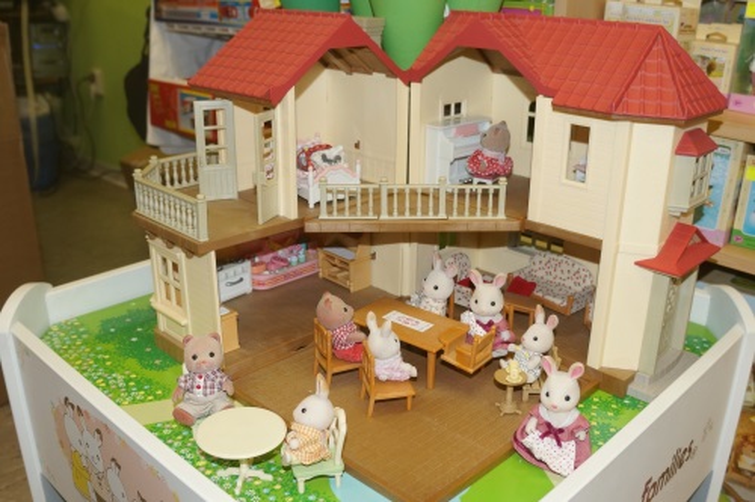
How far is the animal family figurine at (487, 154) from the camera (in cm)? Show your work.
Opposite edges: (493, 124), (493, 181)
Actual span ~ 6.5 cm
Span in the image = 181 - 124 = 57 px
Focal length ~ 570 px
Depth = focal length * actual span / span in the image = 570 * 6.5 / 57 = 65.0 cm
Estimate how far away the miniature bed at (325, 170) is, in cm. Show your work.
Opposite edges: (312, 139), (312, 206)
Actual span ~ 7.4 cm
Span in the image = 206 - 139 = 67 px
Depth = focal length * actual span / span in the image = 570 * 7.4 / 67 = 63.0 cm
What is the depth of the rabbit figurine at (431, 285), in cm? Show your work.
Opposite edges: (452, 262), (425, 310)
Actual span ~ 5.5 cm
Span in the image = sqrt((452 - 425)**2 + (310 - 262)**2) = 55 px
Depth = focal length * actual span / span in the image = 570 * 5.5 / 55 = 57.0 cm
